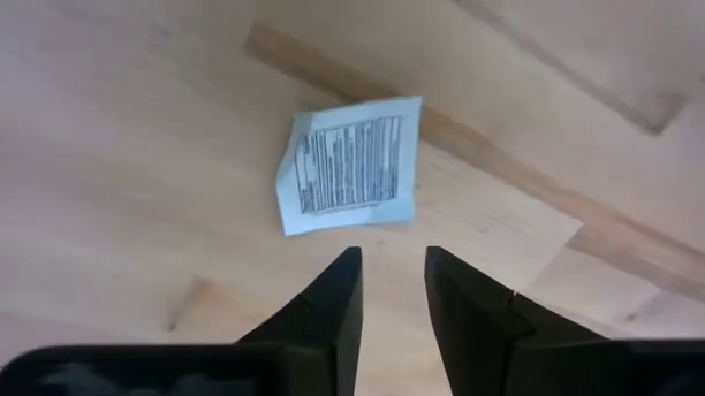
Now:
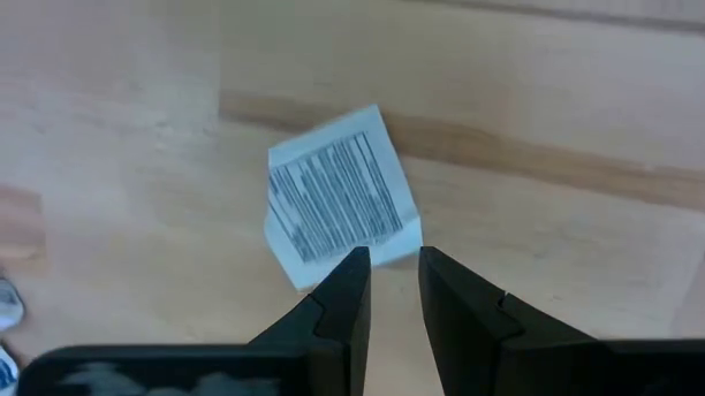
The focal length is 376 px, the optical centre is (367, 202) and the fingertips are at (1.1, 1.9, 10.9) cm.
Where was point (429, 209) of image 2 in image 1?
[421, 185]
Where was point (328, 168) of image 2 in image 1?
[359, 140]
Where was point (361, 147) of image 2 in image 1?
[392, 128]
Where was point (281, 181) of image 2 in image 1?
[315, 143]
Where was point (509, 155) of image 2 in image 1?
[494, 160]
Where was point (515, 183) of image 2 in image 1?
[489, 179]
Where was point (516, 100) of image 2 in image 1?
[514, 120]
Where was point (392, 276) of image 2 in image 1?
[374, 233]
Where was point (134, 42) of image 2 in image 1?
out of view
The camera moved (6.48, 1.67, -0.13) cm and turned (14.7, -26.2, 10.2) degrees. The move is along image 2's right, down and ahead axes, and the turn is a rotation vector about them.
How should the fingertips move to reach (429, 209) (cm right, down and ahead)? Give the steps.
Same point in image 1: (421, 185)
Lens distortion: small
Without the rotation = (421, 185) rotated by (-14.7, 26.2, -10.2) degrees = (632, 261)
Disparity in x = 632 - 429 = 203 px
Pixels from centre = 632 - 367 = 265 px
Depth = (focal length * move right - pixels from centre * move ahead) / disparity = (376 * 6.48 - 265 * (-0.13)) / 203 = (2436.48 - (-34.45)) / 203 = 2470.93 / 203 = 12.2 cm
Right of the camera = (x - centre x) * depth / focal length = (429 - 367) * 12.2 / 376 = 2.0 cm
Down from the camera = (y - centre y) * depth / focal length = (209 - 202) * 12.2 / 376 = 0.2 cm
From the fingertips = (right, down, depth) - fingertips = (2.0, 0.2, 12.2) - (1.1, 1.9, 10.9) = (0.9, -1.7, 1.3) cm
Between the fingers? no
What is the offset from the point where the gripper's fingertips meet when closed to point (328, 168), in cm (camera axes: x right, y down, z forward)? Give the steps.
Same point in image 1: (359, 140)
Lens distortion: small
Without the rotation = (359, 140) rotated by (-14.7, 26.2, -10.2) degrees = (538, 223)
Disparity in x = 538 - 328 = 210 px
Pixels from centre = 538 - 367 = 171 px
Depth = (focal length * move right - pixels from centre * move ahead) / disparity = (376 * 6.48 - 171 * (-0.13)) / 210 = (2436.48 - (-22.23)) / 210 = 2458.71 / 210 = 11.7 cm
Right of the camera = (x - centre x) * depth / focal length = (328 - 367) * 11.7 / 376 = -1.2 cm
Down from the camera = (y - centre y) * depth / focal length = (168 - 202) * 11.7 / 376 = -1.1 cm
From the fingertips = (right, down, depth) - fingertips = (-1.2, -1.1, 11.7) - (1.1, 1.9, 10.9) = (-2.3, -3.0, 0.8) cm
Between the fingers? no
